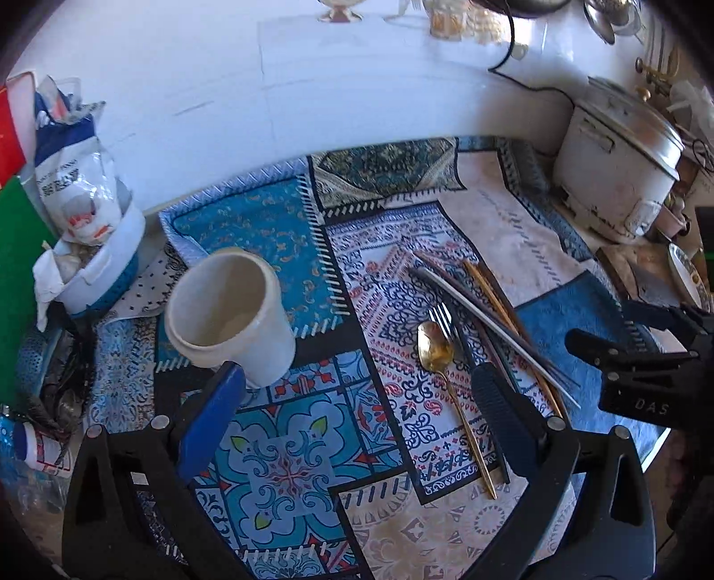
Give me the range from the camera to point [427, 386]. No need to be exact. Seen from the camera, point [427, 386] lies at a depth of 23 cm.
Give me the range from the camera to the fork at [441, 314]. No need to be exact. Seen from the camera, the fork at [441, 314] lies at a depth of 27 cm.
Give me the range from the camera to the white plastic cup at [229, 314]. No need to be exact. Seen from the camera, the white plastic cup at [229, 314] lies at a depth of 21 cm.
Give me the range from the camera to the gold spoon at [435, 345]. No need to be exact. Seen from the camera, the gold spoon at [435, 345] lies at a depth of 24 cm.
